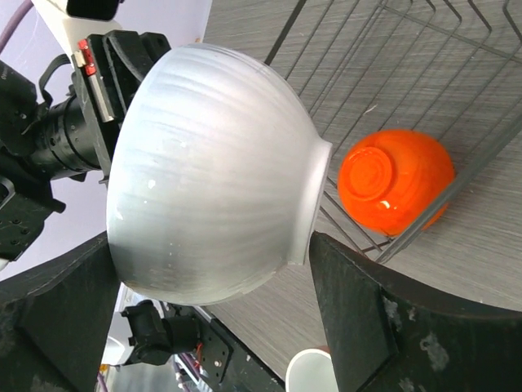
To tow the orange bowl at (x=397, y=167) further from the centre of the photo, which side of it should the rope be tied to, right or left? Right.
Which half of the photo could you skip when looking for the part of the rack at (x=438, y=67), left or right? Left.
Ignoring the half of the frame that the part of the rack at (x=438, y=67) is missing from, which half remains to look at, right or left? Right.
